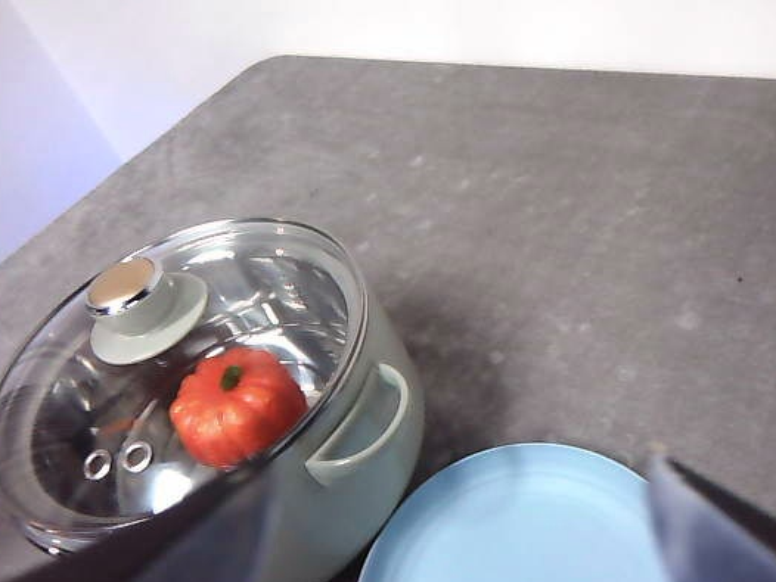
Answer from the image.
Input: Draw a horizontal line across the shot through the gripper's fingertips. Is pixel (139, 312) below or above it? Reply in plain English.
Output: Pixel (139, 312) appears above the gripper's fingertips in the shot.
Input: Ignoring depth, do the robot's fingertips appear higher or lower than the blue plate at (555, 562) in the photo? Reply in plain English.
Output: The robot's fingertips are higher in the photo.
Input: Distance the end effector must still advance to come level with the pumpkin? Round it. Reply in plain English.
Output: Roughly 0.25 metres ahead of the tips.
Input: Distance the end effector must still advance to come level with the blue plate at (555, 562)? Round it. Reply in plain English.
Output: Roughly 0.21 metres ahead of the tips.
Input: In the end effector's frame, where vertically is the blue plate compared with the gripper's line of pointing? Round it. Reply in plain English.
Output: 0.20 metres down in the tool frame.
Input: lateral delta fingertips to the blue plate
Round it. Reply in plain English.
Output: My estimate is 0.06 metres right.
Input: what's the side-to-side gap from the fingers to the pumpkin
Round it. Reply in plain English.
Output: Something like 0.14 metres left.
